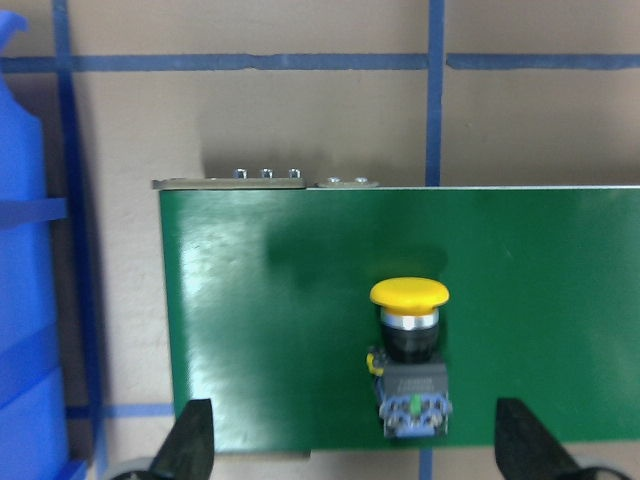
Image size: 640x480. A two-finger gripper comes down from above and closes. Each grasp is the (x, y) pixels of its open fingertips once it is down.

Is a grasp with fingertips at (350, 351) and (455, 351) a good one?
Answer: Yes

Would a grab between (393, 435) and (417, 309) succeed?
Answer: No

